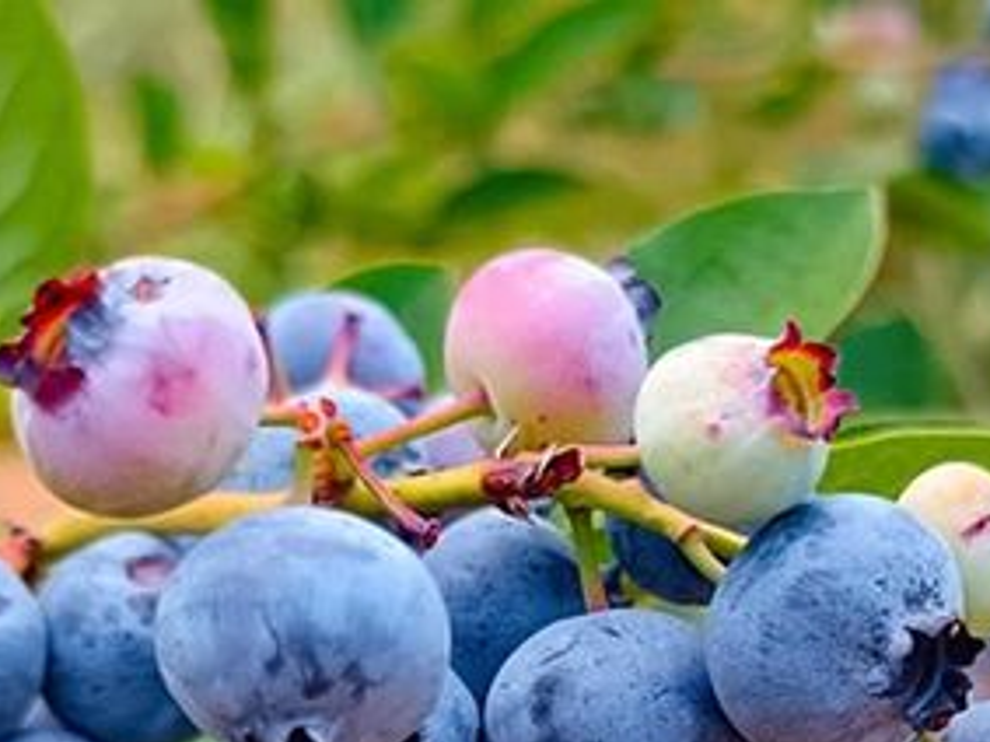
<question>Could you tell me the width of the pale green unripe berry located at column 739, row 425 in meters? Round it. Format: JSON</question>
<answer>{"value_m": 0.01}</answer>
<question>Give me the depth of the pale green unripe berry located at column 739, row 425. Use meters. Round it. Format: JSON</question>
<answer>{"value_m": 0.17}</answer>
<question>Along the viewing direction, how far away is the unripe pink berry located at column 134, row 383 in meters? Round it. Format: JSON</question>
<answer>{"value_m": 0.18}</answer>
